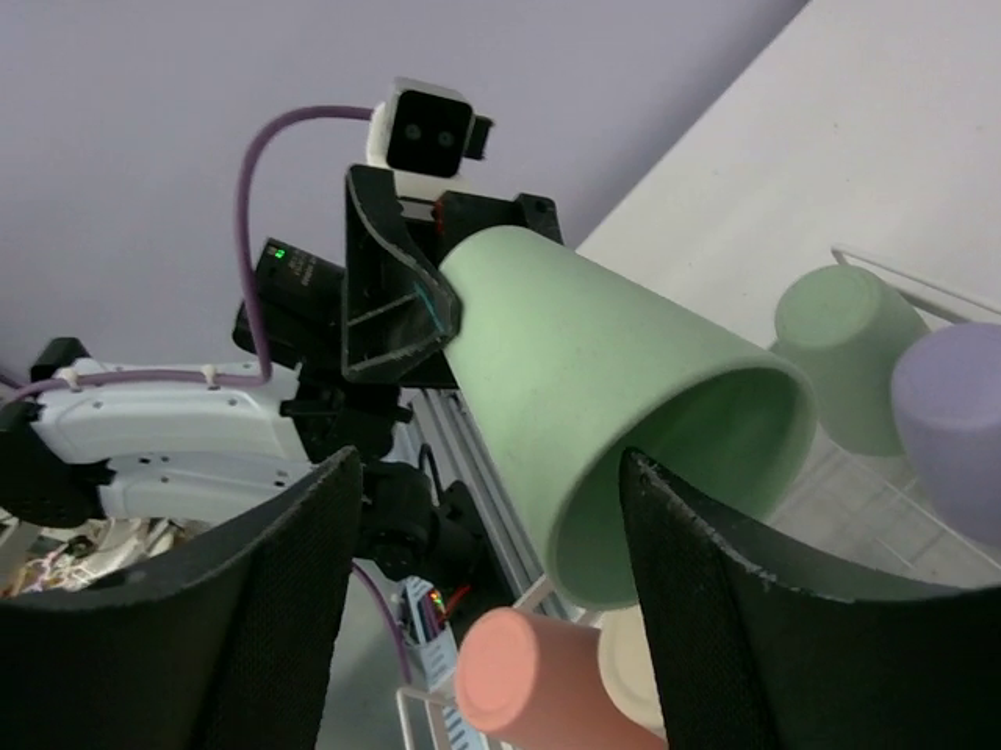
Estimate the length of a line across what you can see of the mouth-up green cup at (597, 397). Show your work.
Physical span ~ 7.5 cm
Opposite edges: (490, 450), (731, 333)
Span in the image = sqrt((731 - 490)**2 + (450 - 333)**2) = 268 px
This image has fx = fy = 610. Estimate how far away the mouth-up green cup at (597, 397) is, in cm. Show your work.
Depth = focal length * physical span / span in the image = 610 * 7.5 / 268 = 17.1 cm
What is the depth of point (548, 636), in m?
0.310
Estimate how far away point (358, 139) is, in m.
0.692
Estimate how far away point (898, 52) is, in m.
0.583
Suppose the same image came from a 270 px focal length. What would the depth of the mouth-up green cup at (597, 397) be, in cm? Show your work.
Depth = focal length * physical span / span in the image = 270 * 7.5 / 268 = 7.6 cm
